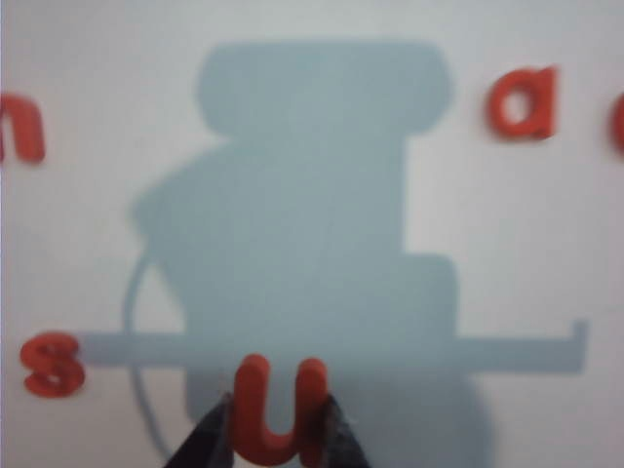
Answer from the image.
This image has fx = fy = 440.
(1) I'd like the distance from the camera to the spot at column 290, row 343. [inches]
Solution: 6.2
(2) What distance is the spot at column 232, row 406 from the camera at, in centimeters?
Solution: 9.4
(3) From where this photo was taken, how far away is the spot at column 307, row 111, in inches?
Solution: 5.9
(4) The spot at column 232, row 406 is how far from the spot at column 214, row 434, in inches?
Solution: 0.5
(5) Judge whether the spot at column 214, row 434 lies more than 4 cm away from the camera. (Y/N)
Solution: Y
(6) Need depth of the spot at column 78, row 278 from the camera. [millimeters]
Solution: 157
